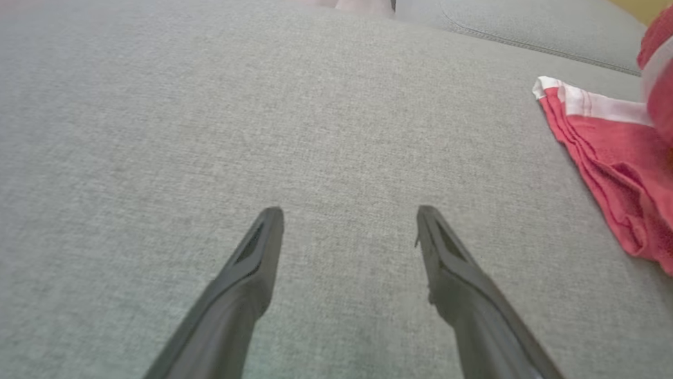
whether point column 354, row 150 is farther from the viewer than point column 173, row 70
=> No.
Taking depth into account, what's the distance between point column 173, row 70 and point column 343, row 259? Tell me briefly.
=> Straight line: 16.3 centimeters.
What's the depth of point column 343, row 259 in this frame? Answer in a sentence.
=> That's 13.7 centimeters.
